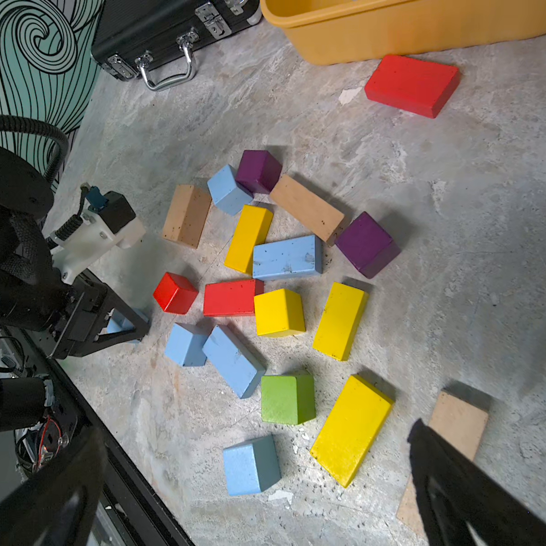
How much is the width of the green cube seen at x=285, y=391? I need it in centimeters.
3.9cm
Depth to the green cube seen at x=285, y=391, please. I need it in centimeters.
22.0cm
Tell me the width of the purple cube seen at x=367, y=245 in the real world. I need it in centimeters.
3.6cm
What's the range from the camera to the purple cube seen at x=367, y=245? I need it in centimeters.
21.0cm
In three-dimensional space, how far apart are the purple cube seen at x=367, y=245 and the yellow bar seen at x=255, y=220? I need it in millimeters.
111mm
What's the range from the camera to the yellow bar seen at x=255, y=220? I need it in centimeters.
28.8cm
